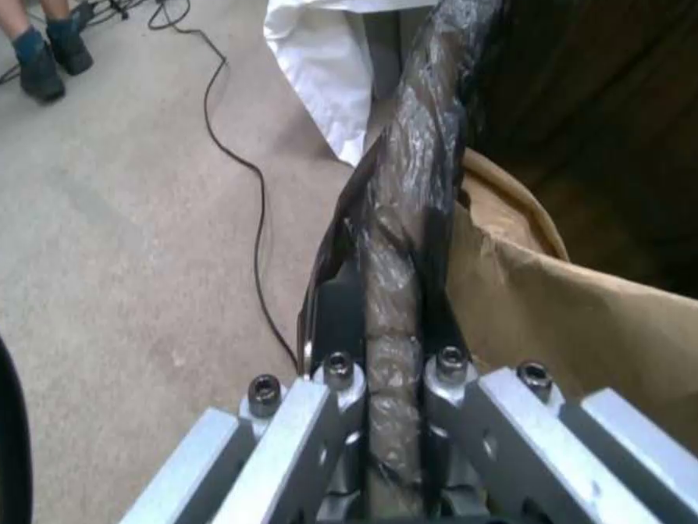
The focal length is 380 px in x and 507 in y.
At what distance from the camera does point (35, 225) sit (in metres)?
0.908

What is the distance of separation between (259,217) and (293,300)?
0.201 m

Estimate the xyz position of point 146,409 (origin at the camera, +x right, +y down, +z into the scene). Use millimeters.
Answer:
(-329, 180, 613)

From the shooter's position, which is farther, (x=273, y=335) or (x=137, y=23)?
(x=137, y=23)

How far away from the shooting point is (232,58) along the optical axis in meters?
1.237

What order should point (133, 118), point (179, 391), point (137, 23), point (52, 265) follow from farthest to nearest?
point (137, 23) → point (133, 118) → point (52, 265) → point (179, 391)

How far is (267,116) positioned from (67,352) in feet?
2.016

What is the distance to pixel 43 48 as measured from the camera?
3.910 ft

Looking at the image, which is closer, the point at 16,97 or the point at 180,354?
the point at 180,354

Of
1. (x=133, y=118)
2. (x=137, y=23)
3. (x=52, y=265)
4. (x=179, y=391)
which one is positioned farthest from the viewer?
(x=137, y=23)

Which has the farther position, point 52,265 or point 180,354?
point 52,265

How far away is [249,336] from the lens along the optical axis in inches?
26.11

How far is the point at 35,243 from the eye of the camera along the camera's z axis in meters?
0.872

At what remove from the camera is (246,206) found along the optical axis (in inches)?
33.11

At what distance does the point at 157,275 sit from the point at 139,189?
0.257 meters

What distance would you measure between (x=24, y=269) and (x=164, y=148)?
377 mm

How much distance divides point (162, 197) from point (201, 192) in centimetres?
10.3

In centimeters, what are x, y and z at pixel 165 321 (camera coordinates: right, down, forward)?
(-34.2, 8.2, 70.4)

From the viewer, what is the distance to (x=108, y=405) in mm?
625

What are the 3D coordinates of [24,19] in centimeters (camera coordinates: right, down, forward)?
(-99.9, -55.9, 114.3)

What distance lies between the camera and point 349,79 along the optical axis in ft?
2.765

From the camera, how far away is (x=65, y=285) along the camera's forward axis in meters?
0.788

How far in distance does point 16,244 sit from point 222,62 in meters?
0.689
